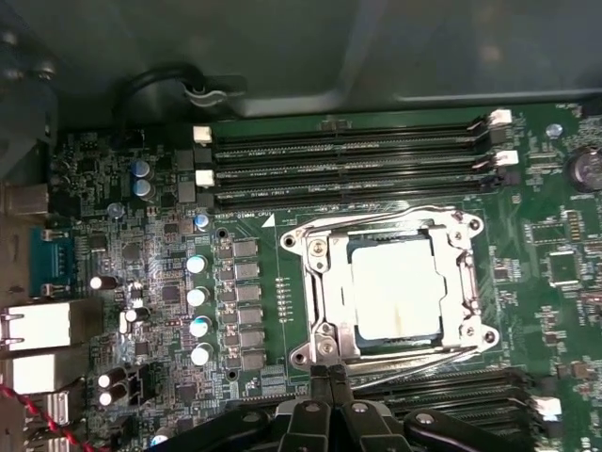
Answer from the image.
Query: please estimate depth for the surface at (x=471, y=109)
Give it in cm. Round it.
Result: 19 centimeters
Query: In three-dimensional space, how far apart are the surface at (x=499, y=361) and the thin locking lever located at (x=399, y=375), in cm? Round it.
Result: 5 centimeters
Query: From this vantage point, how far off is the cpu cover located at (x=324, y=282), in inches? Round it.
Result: 7 inches
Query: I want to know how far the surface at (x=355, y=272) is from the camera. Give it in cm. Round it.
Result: 17 centimeters
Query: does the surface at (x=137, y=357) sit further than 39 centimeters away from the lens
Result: no
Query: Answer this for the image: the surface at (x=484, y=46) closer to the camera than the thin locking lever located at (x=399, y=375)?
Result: yes
